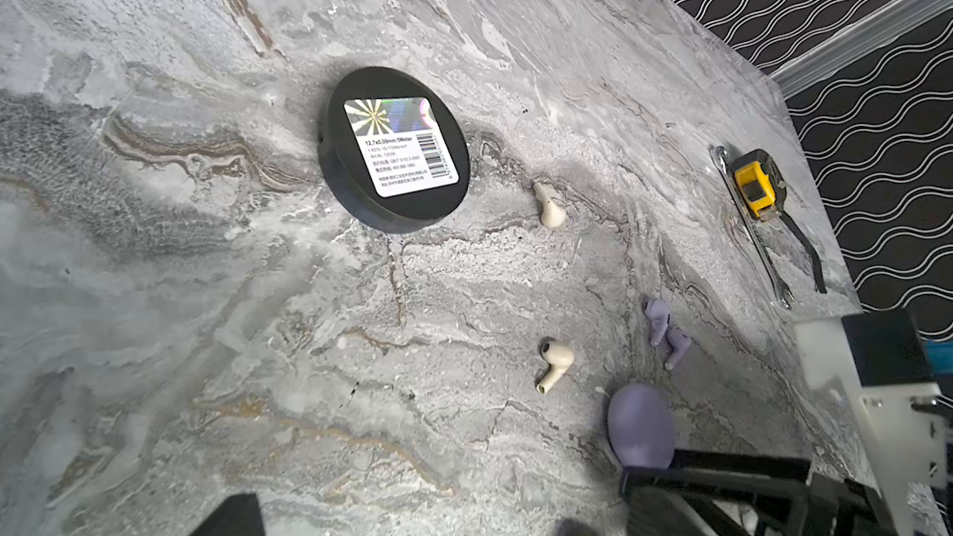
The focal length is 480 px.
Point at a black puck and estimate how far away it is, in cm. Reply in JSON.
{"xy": [392, 143], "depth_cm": 24.1}
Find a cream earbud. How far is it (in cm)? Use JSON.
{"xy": [558, 354], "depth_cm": 27.4}
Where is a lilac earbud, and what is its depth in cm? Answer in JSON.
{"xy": [653, 306], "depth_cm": 35.1}
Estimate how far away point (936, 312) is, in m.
0.640
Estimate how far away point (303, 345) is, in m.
0.203
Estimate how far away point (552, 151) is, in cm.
35.7
